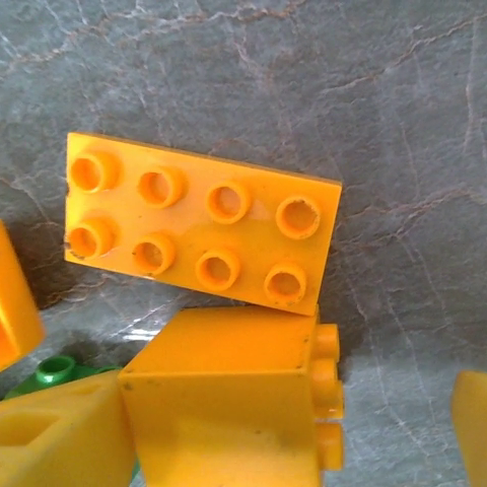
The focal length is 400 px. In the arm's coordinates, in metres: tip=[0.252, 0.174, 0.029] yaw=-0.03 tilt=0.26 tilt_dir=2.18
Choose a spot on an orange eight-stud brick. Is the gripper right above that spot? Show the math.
Orange eight-stud brick: at (204, 234)
Spot straight below the gripper: (299, 389)
Error right in the picture ≈ -0.022 m
Error up in the picture ≈ 0.035 m
Picture right, in the arm's axes = (cos(yaw), sin(yaw)) = (cos(-0.03), sin(-0.03)) = (1.000, -0.030)
Picture up, in the arm's axes = (-sin(yaw), cos(yaw)) = (0.030, 1.000)
Move = error right · picture right + error up · picture up = -0.022 · (1.000, -0.030) + 0.035 · (0.030, 1.000) = (-0.021, 0.036) m
Goal = tip + move = (0.252, 0.174) + (-0.021, 0.036) = (0.231, 0.210) m
Length of the move = √((-0.021)² + 0.036²) = 0.042 m
Lined up (within 0.02 m)? 0.042 ≥ 0.02, so no
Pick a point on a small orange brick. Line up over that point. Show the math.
Small orange brick: at (223, 405)
Spot straight below the gripper: (299, 389)
Error right in the picture ≈ -0.012 m
Error up in the picture ≈ 0.008 m (measured parallel to the ground, though from here the point appears below the landing spot)
Picture right, in the arm's axes = (cos(yaw), sin(yaw)) = (cos(-0.03), sin(-0.03)) = (1.000, -0.030)
Picture up, in the arm's axes = (-sin(yaw), cos(yaw)) = (0.030, 1.000)
Move = error right · picture right + error up · picture up = -0.012 · (1.000, -0.030) + 0.008 · (0.030, 1.000) = (-0.012, 0.008) m
Goal = tip + move = (0.252, 0.174) + (-0.012, 0.008) = (0.240, 0.182) m
Length of the move = √((-0.012)² + 0.008²) = 0.014 m
Already lined up (within 0.02 m)? 0.014 < 0.02, so yes
